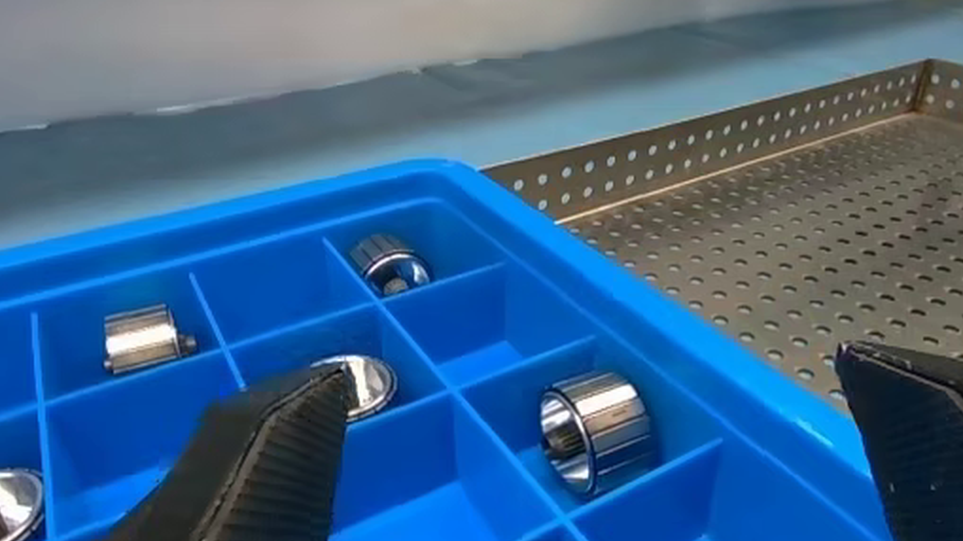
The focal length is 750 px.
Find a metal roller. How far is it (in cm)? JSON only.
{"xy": [595, 426], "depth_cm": 20.2}
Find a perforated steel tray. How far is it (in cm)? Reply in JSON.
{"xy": [927, 205], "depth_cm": 40.6}
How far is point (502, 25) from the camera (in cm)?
67.4
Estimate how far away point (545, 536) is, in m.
0.17
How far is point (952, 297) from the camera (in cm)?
32.3
